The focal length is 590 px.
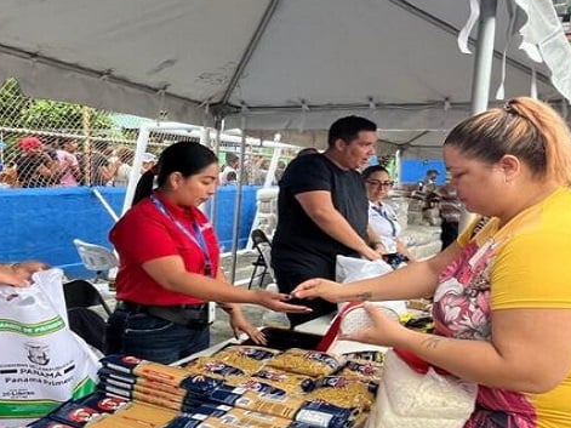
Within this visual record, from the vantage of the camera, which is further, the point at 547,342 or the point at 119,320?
the point at 119,320

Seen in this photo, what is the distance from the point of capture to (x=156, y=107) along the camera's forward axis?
15.1 ft

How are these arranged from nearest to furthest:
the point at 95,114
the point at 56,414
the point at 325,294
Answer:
the point at 56,414, the point at 325,294, the point at 95,114

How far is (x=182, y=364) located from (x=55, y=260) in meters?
6.36

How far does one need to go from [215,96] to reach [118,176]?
488 cm

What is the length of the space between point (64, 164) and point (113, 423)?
7.50 m

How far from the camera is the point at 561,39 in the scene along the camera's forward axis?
87.1 inches

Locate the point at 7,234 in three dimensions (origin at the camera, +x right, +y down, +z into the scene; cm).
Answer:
(-349, 26, 715)

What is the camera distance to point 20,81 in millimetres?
3457

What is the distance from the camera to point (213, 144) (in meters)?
5.83

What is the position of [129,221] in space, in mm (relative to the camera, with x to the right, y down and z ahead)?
(-648, 30, 2405)

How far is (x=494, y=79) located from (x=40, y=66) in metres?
2.96

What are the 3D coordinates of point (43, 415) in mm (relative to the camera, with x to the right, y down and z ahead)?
(-698, 580, 1627)

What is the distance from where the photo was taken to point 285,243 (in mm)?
3638

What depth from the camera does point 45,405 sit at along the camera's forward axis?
1.63m

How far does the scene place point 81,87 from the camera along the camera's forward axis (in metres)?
3.91

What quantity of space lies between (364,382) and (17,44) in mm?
2693

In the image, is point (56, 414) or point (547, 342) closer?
point (547, 342)

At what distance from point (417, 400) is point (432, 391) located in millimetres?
45

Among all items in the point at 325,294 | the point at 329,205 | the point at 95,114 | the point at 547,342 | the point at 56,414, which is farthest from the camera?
the point at 95,114

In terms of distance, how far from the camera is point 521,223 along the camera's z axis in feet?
4.75

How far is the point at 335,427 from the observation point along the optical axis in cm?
152

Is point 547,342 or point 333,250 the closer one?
point 547,342
